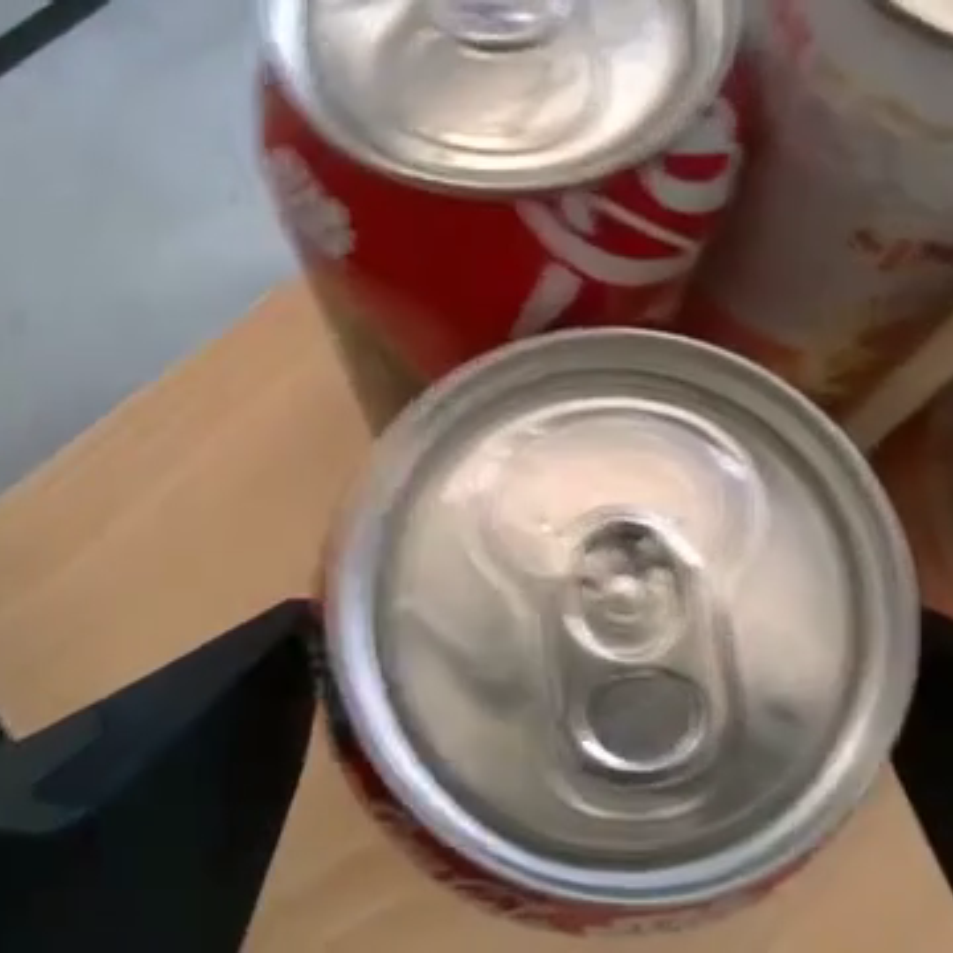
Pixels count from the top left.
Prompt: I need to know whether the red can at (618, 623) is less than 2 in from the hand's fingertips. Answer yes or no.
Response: Yes

